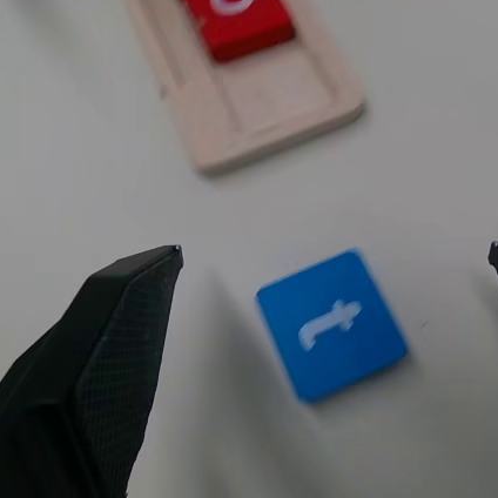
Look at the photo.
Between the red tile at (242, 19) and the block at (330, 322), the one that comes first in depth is the block.
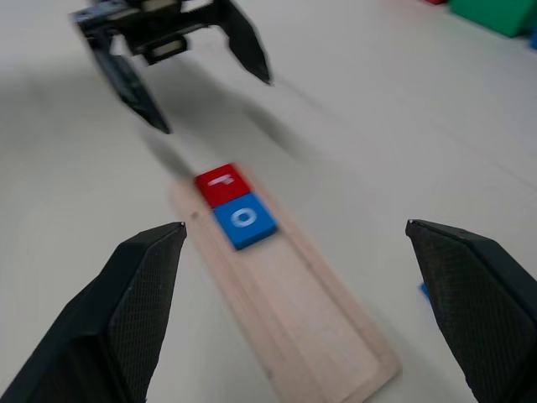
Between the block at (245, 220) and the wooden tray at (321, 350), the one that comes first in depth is the wooden tray.
